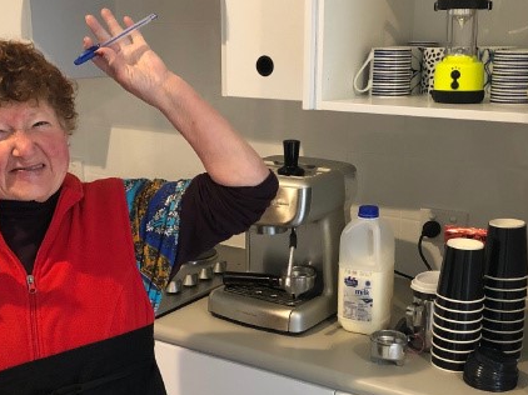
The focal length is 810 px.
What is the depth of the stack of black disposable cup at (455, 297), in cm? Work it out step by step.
Edges: (463, 238), (453, 372)
Physical size ≈ 25.8 cm
Apparent size = √((463 − 453)² + (372 − 238)²) = 134 px
Depth = focal length × physical size / apparent size = 810 × 25.8 / 134 = 156.0 cm
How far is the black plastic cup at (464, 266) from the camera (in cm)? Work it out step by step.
Edges: (460, 237), (460, 302)
Physical size ≈ 12.1 cm
Apparent size = 302 − 237 = 65 px
Depth = focal length × physical size / apparent size = 810 × 12.1 / 65 = 150.8 cm
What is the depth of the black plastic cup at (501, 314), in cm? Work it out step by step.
Edges: (483, 314), (525, 317)
Physical size ≈ 8.1 cm
Apparent size = √((525 − 483)² + (317 − 314)²) = 42 px
Depth = focal length × physical size / apparent size = 810 × 8.1 / 42 = 156.2 cm
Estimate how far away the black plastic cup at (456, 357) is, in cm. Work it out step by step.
Edges: (431, 350), (475, 350)
Physical size ≈ 8.6 cm
Apparent size = 475 − 431 = 44 px
Depth = focal length × physical size / apparent size = 810 × 8.6 / 44 = 158.3 cm
